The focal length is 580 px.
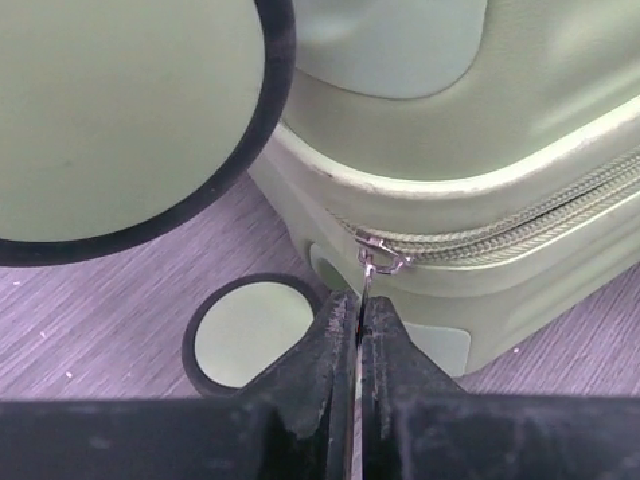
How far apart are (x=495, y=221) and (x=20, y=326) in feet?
0.80

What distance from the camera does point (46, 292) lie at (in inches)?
11.60

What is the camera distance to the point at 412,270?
143 mm

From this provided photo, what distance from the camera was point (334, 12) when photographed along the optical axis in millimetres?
99

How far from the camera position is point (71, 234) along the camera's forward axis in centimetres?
8.1

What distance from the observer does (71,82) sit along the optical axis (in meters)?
0.07

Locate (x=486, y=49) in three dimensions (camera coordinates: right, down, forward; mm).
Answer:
(27, -31, 94)

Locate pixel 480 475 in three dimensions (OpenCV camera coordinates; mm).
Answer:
(9, 13, 30)

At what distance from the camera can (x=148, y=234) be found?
3.47 inches

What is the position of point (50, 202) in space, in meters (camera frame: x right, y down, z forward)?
(-0.034, -0.005, 0.076)

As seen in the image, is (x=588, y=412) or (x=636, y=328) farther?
(x=636, y=328)

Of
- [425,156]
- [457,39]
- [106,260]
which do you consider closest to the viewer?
[457,39]

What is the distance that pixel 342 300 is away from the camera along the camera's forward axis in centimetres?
13.8

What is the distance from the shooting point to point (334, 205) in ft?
0.44

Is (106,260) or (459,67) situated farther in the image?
(106,260)

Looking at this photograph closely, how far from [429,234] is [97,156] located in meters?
0.08

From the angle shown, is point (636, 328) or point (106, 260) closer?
point (636, 328)

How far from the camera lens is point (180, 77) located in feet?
0.24

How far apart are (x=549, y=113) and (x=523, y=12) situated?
0.03m

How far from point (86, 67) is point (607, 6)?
8.8cm

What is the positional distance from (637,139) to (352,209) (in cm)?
7.1

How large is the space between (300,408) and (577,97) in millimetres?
84

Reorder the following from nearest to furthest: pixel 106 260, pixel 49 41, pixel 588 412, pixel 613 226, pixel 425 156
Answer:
pixel 588 412
pixel 49 41
pixel 425 156
pixel 613 226
pixel 106 260
